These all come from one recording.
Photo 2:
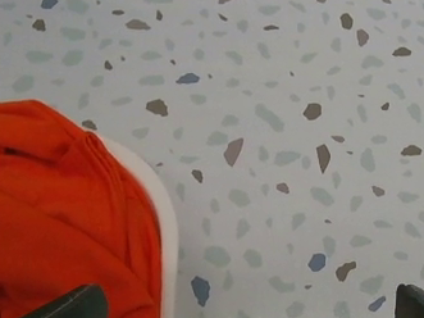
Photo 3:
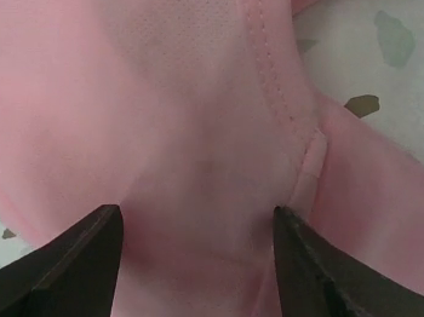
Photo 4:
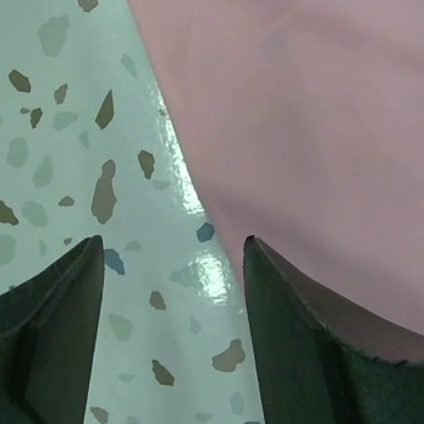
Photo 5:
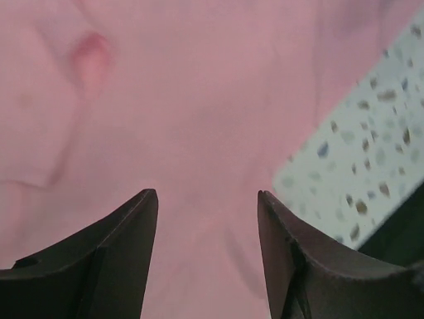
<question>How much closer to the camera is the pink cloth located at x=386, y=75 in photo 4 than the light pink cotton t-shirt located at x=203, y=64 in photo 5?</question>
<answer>4.7 in.</answer>
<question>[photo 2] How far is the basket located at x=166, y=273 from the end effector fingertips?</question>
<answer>Approx. 5.1 in.</answer>
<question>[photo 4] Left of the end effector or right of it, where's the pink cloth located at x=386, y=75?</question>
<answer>Right.</answer>
